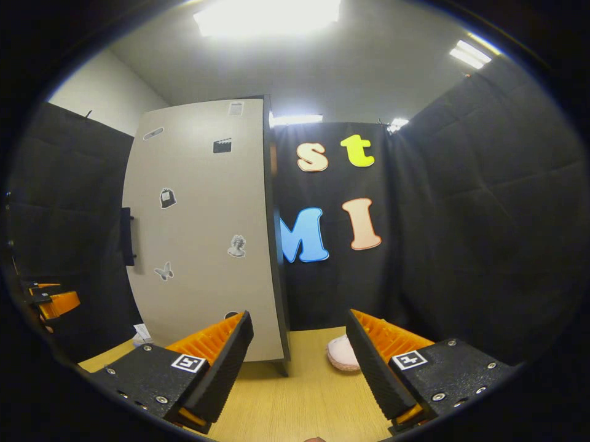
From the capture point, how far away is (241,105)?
1.270 ft

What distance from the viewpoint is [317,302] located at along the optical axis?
857mm

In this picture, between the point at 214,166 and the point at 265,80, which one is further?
the point at 265,80

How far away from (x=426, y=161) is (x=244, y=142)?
0.878m

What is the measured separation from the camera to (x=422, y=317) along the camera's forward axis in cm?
67.2

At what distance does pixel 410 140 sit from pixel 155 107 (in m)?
2.866

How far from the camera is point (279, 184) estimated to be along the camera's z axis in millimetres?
1007

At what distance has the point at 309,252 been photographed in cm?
90.4

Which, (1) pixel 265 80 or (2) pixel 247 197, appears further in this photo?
(1) pixel 265 80

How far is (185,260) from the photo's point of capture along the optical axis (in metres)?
0.322

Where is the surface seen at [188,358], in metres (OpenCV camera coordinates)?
(-0.053, 0.076, 0.062)

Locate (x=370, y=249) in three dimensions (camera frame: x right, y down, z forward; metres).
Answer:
(0.372, 0.158, 0.895)

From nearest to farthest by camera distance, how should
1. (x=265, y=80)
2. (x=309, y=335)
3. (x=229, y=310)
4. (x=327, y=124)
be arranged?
1. (x=229, y=310)
2. (x=309, y=335)
3. (x=327, y=124)
4. (x=265, y=80)

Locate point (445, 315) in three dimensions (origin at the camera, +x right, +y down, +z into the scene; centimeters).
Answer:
(66.0, 46.5, 55.9)

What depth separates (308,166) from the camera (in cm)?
103.9

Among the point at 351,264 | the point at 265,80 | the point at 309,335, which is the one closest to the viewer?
the point at 309,335

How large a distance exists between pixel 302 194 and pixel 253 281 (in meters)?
0.703

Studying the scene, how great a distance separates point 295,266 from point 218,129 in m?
0.734

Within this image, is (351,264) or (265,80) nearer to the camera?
(351,264)

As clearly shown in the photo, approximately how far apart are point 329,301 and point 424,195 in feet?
2.453

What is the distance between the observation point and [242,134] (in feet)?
1.255

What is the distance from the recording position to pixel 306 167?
1037mm

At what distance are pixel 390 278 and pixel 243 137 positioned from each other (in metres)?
0.924
